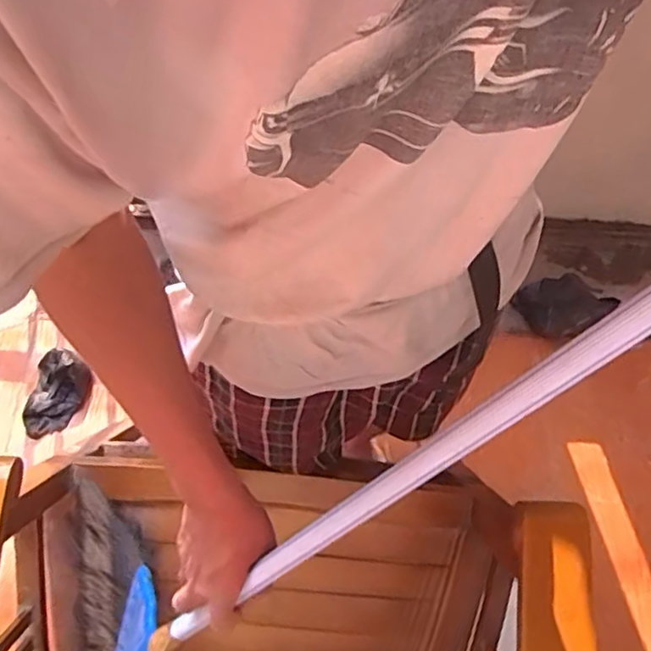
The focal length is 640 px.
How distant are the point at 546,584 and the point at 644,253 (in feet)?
4.83

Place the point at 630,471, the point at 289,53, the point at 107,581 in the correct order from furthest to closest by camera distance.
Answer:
the point at 630,471, the point at 107,581, the point at 289,53

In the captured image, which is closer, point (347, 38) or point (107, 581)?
point (347, 38)

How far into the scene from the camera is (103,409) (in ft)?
4.89

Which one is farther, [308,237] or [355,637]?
[355,637]

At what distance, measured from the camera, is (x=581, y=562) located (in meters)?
0.61

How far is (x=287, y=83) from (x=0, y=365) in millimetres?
1506

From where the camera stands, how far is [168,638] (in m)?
0.63

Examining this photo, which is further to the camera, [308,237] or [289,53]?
[308,237]

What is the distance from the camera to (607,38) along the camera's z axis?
0.970ft

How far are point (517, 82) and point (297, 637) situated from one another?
75.7 cm

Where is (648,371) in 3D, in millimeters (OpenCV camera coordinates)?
(840, 122, 1701)

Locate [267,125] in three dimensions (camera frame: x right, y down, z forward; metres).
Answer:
(-0.024, -0.082, 0.265)

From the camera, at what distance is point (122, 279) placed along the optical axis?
426 mm

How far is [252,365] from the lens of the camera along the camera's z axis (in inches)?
20.42

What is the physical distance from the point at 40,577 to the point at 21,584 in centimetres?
2.0

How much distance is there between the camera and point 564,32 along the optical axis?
0.977 feet

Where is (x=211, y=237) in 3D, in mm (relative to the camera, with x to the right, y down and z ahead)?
(-77, -59, 433)

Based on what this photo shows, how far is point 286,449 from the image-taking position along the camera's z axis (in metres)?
0.70

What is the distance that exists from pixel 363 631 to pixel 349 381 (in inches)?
17.76

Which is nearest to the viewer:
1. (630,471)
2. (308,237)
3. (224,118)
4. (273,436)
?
(224,118)

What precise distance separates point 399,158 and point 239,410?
0.36m

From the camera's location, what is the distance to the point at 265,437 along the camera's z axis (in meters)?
0.67
